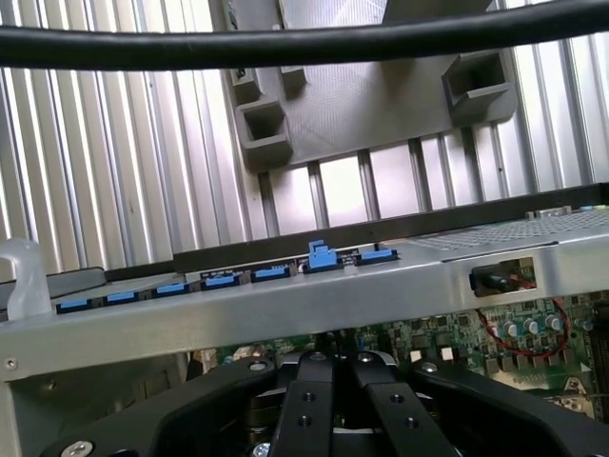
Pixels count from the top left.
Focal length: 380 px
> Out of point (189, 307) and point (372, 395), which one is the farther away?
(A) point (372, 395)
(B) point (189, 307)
(B) point (189, 307)
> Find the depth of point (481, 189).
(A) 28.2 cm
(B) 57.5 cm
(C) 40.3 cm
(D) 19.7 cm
(A) 28.2 cm
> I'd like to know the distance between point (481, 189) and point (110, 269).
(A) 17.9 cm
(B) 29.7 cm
(B) 29.7 cm
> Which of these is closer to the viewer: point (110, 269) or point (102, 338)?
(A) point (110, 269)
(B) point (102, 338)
(B) point (102, 338)
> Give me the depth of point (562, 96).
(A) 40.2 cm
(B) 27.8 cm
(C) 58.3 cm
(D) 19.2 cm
(B) 27.8 cm
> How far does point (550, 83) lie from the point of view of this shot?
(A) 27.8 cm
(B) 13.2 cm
(A) 27.8 cm
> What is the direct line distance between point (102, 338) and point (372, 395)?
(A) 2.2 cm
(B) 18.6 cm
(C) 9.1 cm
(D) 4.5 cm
(C) 9.1 cm
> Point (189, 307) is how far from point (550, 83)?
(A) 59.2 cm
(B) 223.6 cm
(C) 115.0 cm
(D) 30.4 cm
(D) 30.4 cm
